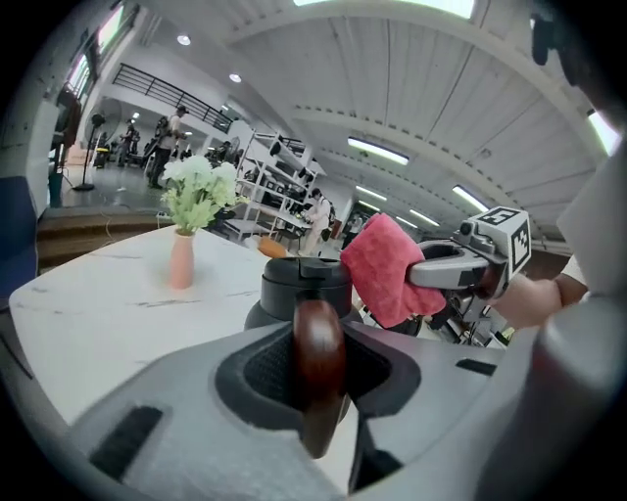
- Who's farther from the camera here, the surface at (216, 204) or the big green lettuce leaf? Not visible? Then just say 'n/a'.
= n/a
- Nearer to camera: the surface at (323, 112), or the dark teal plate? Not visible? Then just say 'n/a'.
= n/a
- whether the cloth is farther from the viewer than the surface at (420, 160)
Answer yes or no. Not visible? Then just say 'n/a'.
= no
